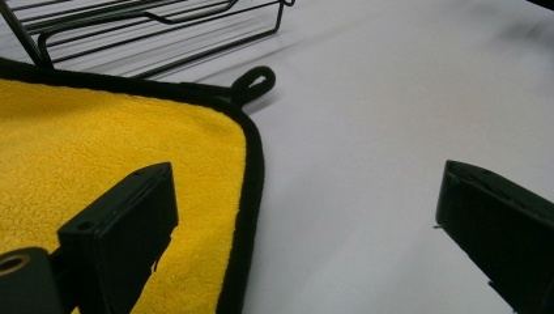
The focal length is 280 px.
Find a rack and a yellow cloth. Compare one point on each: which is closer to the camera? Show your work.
Rack: at (154, 35), depth: about 25.7 cm
Yellow cloth: at (81, 134), depth: about 17.3 cm
Depths: 17.3 < 25.7
Closer: yellow cloth
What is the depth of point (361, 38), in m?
0.31
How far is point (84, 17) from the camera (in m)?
0.26
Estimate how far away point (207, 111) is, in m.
0.19
